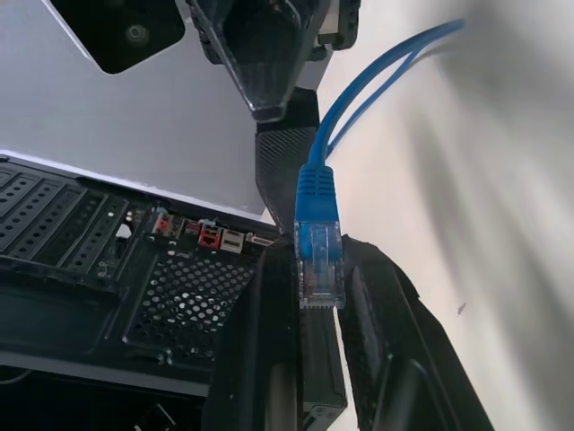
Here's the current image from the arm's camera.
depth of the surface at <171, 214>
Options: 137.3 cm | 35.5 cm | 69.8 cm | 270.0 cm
35.5 cm
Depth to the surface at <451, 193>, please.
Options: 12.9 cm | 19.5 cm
19.5 cm
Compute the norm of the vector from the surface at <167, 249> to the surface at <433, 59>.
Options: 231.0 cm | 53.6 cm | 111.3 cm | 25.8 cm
25.8 cm
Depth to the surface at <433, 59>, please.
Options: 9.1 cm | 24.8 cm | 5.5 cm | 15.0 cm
24.8 cm
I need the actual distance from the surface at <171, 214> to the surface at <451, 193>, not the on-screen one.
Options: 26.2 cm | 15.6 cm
26.2 cm
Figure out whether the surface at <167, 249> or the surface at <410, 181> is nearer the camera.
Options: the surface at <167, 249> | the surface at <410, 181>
the surface at <410, 181>
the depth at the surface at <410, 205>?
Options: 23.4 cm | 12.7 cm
23.4 cm
